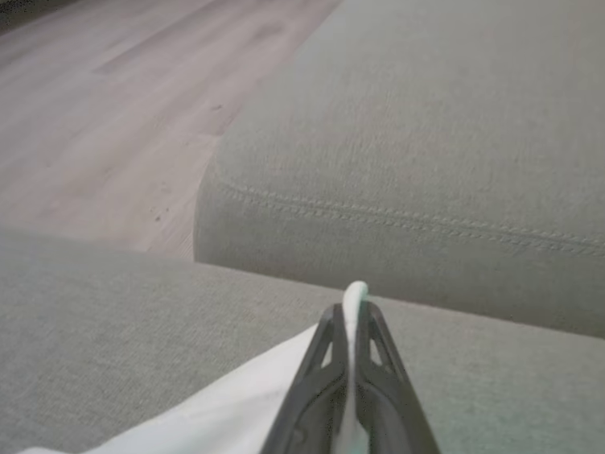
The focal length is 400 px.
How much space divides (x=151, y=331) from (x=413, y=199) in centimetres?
19.3

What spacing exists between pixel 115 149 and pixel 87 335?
3.275 ft

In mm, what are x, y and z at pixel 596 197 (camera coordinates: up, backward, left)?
(22, -255, -200)

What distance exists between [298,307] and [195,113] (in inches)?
43.46

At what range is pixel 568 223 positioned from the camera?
0.252m

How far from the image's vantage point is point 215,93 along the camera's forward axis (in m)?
1.284

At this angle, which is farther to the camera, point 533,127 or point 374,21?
point 374,21

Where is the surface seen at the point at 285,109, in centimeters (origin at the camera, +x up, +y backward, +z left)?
(10.3, -37.7, 1.4)

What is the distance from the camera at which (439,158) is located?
297 millimetres

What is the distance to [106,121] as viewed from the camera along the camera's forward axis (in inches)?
47.19

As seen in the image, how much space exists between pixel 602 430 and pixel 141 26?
6.896 feet

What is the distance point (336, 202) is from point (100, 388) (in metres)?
0.196

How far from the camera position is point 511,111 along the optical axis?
319 millimetres

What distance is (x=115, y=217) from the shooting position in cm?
86.5

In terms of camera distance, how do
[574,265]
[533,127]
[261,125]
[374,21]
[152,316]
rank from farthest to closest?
1. [374,21]
2. [261,125]
3. [533,127]
4. [574,265]
5. [152,316]

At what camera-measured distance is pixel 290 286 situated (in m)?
0.199

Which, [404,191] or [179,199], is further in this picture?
[179,199]

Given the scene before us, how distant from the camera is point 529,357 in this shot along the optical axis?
15.2 cm

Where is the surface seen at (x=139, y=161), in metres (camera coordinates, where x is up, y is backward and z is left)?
(0.151, -1.021, 0.384)

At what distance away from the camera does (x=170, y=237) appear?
80.2 centimetres

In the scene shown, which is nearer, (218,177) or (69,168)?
(218,177)

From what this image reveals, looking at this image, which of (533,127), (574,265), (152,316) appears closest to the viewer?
(152,316)

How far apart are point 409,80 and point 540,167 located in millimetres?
153
